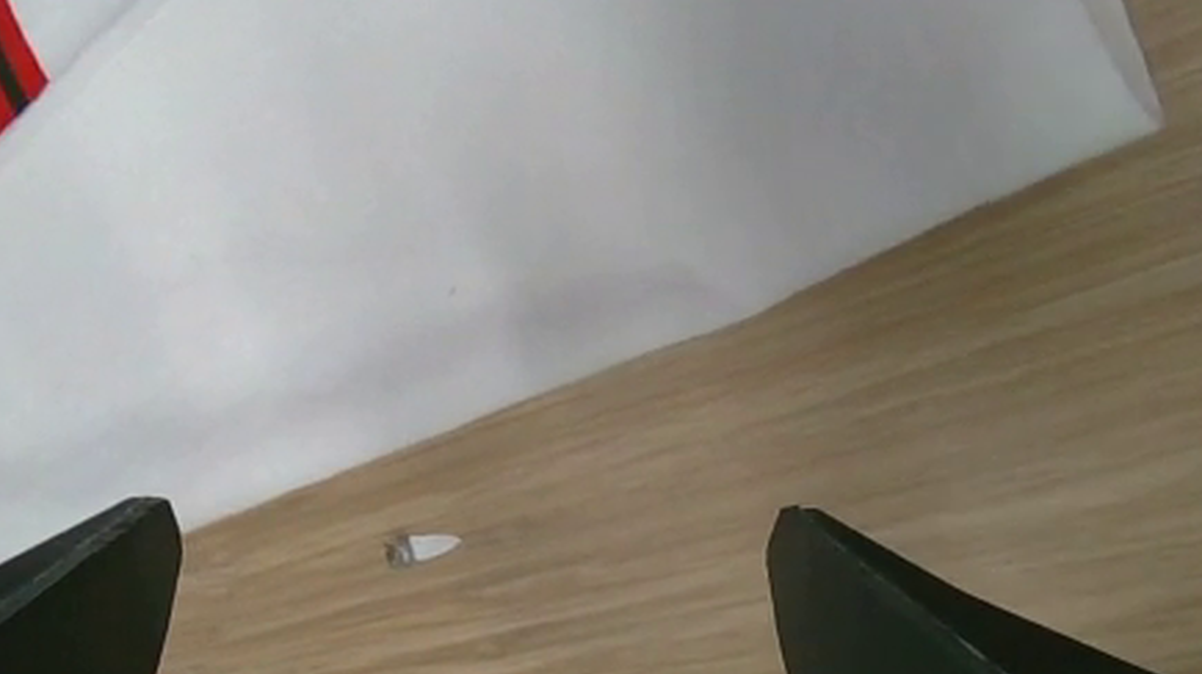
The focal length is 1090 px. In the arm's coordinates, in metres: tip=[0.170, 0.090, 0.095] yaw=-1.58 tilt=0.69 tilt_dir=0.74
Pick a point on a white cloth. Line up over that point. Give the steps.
White cloth: pixel (520, 56)
Spot straight below the gripper: (682, 346)
Offset right in the picture ≈ -0.037 m
Offset up in the picture ≈ 0.055 m
Picture right, in the arm's axes = (cos(yaw), sin(yaw)) = (cos(-1.58), sin(-1.58)) = (-0.009, -1.000)
Picture up, in the arm's axes = (-sin(yaw), cos(yaw)) = (1.000, -0.009)
Move = offset right × picture right + offset up × picture up = -0.037 × (-0.009, -1.000) + 0.055 × (1.000, -0.009) = (0.055, 0.037) m
Target = tip + move = (0.170, 0.090) + (0.055, 0.037) = (0.225, 0.127) m
Distance to move = √(0.055² + 0.037²) = 0.066 m
Lined up already (within 0.02 m)? 0.066 ≥ 0.02, so no
